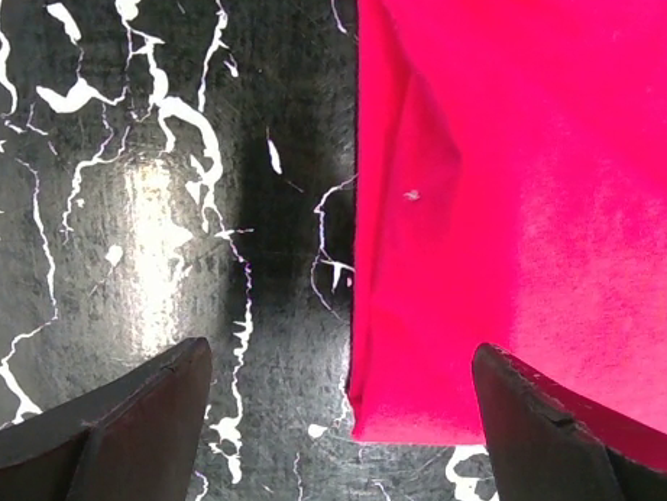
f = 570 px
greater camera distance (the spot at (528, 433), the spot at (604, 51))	spot at (604, 51)
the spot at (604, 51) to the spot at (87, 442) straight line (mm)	162
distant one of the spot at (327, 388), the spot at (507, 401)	spot at (327, 388)
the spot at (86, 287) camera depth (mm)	182
